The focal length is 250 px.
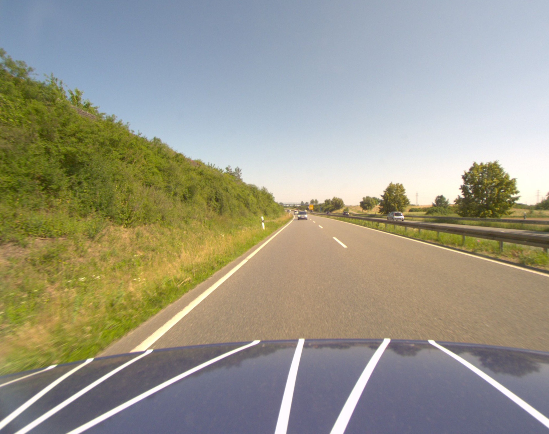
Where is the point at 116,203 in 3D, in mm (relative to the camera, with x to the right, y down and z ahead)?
(-5965, -511, 10533)

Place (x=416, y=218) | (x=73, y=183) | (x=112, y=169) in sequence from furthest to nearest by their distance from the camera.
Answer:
(x=416, y=218) > (x=112, y=169) > (x=73, y=183)

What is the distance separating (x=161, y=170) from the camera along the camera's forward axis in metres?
15.0

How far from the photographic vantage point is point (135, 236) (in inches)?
417

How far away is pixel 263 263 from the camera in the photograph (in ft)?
27.1

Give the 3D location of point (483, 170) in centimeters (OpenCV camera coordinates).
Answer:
(2459, -539, 2688)

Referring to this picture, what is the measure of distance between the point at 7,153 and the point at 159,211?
5.51m

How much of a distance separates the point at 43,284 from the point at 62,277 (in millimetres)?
387

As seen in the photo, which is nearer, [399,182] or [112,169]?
[112,169]

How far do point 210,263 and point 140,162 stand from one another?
8.68 m

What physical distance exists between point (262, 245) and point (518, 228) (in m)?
20.4

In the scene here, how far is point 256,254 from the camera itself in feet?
33.6

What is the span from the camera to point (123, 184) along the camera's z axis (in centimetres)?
1210

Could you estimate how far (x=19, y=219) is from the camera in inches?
272

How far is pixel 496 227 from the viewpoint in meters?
19.4

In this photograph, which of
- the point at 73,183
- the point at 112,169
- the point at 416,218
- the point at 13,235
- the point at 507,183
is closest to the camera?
the point at 13,235

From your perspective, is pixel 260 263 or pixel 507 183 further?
pixel 507 183

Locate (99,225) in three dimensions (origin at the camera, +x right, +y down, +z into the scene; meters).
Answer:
(-5.28, 0.25, 8.46)

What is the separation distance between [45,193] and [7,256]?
119 inches

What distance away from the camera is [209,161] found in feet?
174

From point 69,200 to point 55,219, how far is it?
1197mm

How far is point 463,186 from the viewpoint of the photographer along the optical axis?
27279mm

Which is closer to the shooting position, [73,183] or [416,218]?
[73,183]
